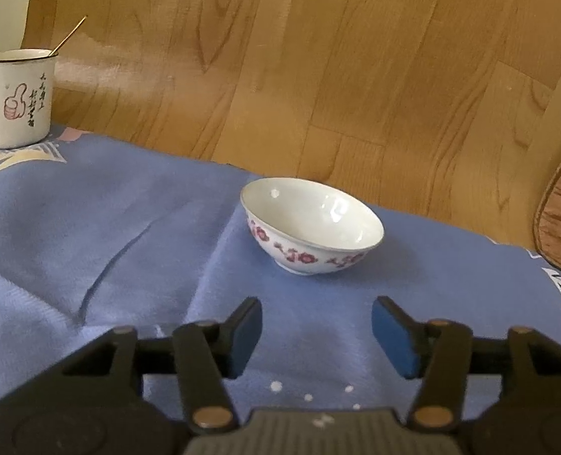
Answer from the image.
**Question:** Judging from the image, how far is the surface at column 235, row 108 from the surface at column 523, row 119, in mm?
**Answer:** 338

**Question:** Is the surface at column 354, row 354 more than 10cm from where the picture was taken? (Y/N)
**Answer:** Y

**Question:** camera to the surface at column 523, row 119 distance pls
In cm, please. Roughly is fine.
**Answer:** 36

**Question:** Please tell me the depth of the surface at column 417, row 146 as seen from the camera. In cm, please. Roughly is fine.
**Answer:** 40

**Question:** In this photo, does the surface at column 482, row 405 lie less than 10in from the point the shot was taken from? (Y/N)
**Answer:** Y

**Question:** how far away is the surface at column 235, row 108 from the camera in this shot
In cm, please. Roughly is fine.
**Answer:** 39

